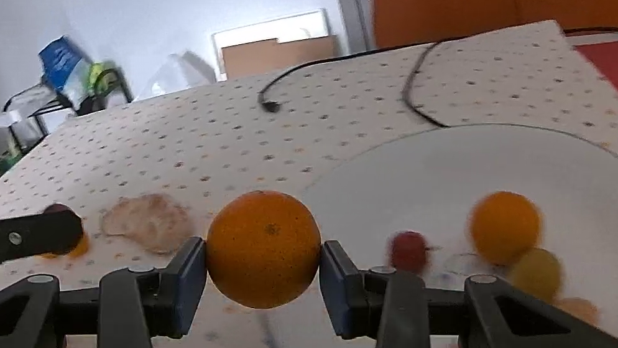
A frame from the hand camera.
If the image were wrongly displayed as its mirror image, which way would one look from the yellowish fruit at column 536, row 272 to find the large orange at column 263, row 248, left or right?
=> Right
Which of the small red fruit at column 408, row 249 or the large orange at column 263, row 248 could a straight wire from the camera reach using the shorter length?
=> The large orange
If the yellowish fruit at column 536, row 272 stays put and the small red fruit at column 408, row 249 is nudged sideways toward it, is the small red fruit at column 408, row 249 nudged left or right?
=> Right
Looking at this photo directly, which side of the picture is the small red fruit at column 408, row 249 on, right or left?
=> Right
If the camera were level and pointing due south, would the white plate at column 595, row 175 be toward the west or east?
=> West
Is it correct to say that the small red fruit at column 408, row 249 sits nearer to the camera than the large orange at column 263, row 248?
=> No
